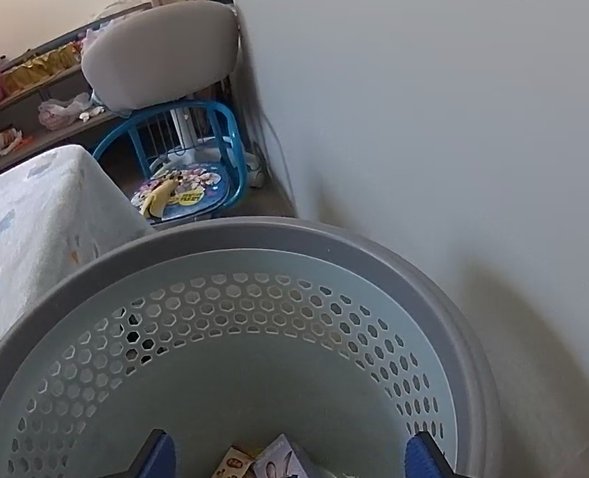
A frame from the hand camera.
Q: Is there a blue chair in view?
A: Yes, there is.
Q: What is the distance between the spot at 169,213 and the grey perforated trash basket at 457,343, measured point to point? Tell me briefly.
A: About 798 mm, straight-line.
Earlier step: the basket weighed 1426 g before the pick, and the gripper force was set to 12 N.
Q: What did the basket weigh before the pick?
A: 1426 g
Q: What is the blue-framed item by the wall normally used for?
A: Sitting on.
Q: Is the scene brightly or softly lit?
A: Softly lit, with gentle shadows.
